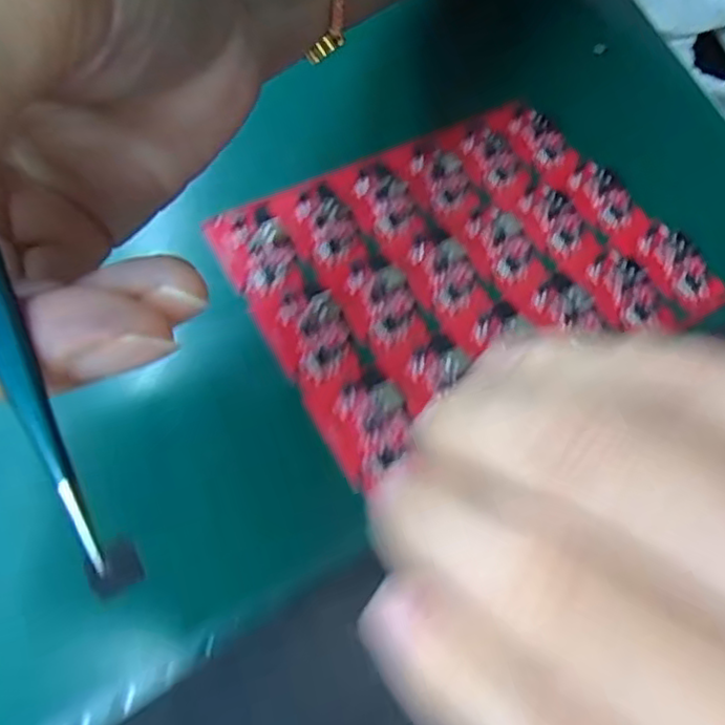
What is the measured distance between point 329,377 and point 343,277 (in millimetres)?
36

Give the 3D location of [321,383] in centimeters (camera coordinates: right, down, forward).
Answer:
(-1.0, 0.4, 19.7)

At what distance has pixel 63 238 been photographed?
0.154m

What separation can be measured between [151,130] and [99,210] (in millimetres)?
23

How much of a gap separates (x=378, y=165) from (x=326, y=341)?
0.243ft

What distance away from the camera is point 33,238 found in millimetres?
150

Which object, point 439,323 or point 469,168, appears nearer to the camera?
point 439,323

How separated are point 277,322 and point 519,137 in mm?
117

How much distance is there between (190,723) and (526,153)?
197 mm

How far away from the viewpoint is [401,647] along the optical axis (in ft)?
0.365

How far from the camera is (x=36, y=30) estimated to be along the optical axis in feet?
0.340

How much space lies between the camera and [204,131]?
6.31 inches

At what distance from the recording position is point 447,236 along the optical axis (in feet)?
0.726

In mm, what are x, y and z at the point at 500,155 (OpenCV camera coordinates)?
(52, -77, 242)

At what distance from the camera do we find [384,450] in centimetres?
18.4

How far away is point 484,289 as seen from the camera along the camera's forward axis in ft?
0.695

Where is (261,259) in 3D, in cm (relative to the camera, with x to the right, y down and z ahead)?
(-3.0, -3.4, 22.2)

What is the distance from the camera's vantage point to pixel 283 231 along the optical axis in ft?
0.743

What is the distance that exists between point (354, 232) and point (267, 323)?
0.043 m
